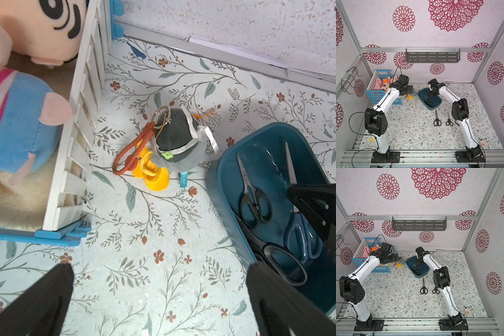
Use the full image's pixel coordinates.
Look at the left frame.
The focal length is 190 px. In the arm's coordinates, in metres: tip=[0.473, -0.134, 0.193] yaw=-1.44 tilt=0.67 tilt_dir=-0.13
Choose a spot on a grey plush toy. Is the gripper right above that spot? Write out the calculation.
Grey plush toy: at (177, 140)
Spot straight below the gripper: (139, 226)
Gap right in the picture ≈ 0.036 m
Gap up in the picture ≈ 0.101 m
Picture right, in the arm's axes = (cos(yaw), sin(yaw)) = (cos(-1.44), sin(-1.44)) = (0.130, -0.991)
Picture up, in the arm's axes = (-sin(yaw), cos(yaw)) = (0.991, 0.130)
Move = gap right · picture right + gap up · picture up = 0.036 · (0.130, -0.991) + 0.101 · (0.991, 0.130) = (0.105, -0.023) m
Goal = tip + move = (0.473, -0.134) + (0.105, -0.023) = (0.578, -0.157) m
Distance to move = √(0.105² + (-0.023)²) = 0.107 m
Lined up (within 0.02 m)? 0.107 ≥ 0.02, so no
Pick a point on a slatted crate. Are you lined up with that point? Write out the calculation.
Slatted crate: at (72, 162)
Spot straight below the gripper: (139, 226)
Gap right in the picture ≈ -0.076 m
Gap up in the picture ≈ 0.071 m
Picture right, in the arm's axes = (cos(yaw), sin(yaw)) = (cos(-1.44), sin(-1.44)) = (0.130, -0.991)
Picture up, in the arm's axes = (-sin(yaw), cos(yaw)) = (0.991, 0.130)
Move = gap right · picture right + gap up · picture up = -0.076 · (0.130, -0.991) + 0.071 · (0.991, 0.130) = (0.060, 0.085) m
Goal = tip + move = (0.473, -0.134) + (0.060, 0.085) = (0.533, -0.049) m
Distance to move = √(0.060² + 0.085²) = 0.104 m
Lined up (within 0.02 m)? 0.104 ≥ 0.02, so no
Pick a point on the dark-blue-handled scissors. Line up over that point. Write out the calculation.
Dark-blue-handled scissors: at (301, 236)
Spot straight below the gripper: (139, 226)
Gap right in the picture ≈ 0.261 m
Gap up in the picture ≈ -0.020 m
Picture right, in the arm's axes = (cos(yaw), sin(yaw)) = (cos(-1.44), sin(-1.44)) = (0.130, -0.991)
Picture up, in the arm's axes = (-sin(yaw), cos(yaw)) = (0.991, 0.130)
Move = gap right · picture right + gap up · picture up = 0.261 · (0.130, -0.991) + (-0.020) · (0.991, 0.130) = (0.014, -0.261) m
Goal = tip + move = (0.473, -0.134) + (0.014, -0.261) = (0.487, -0.395) m
Distance to move = √(0.014² + (-0.261)²) = 0.261 m
Lined up already (within 0.02 m)? 0.261 ≥ 0.02, so no
